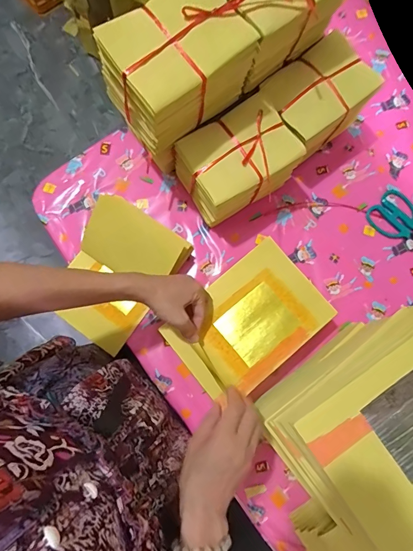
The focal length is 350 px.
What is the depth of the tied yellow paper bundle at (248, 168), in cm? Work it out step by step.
Opposite edges: (186, 190), (288, 128)
True span: about 20.0 cm
Apparent span = sqrt((288 - 186)^2 + (190 - 128)^2) = 119 px
Distance from the camera = focal length * true span / apparent span = 350 * 20.0 / 119 = 58.8 cm
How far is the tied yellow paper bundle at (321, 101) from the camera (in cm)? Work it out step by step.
Opposite edges: (283, 123), (364, 62)
True span: about 17.6 cm
Apparent span = sqrt((364 - 283)^2 + (123 - 62)^2) = 101 px
Distance from the camera = focal length * true span / apparent span = 350 * 17.6 / 101 = 61.0 cm
